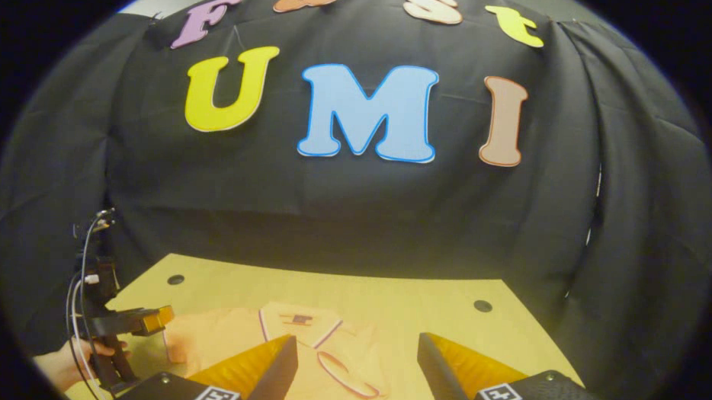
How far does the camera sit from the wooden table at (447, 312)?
About 18.8in
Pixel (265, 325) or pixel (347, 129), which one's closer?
Pixel (265, 325)
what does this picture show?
a gripper's two jaws reach toward an orange-looking shirt on a table, with a black curtain and colorful letters behind it.
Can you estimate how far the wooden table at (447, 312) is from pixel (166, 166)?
About 36.7in
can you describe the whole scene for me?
an orange-looking collared garment lies on a light yellowish table, with a pair of gripper jaws in the foreground and a hand holding another gripper-like device with cables on the left. behind the table hangs a black curtain with big colorful letters, including a row that spells umi. the view is rounded with dark corners, like a fisheye lens.
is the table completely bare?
no, there's clothing on it
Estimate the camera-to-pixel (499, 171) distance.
About 23.4in
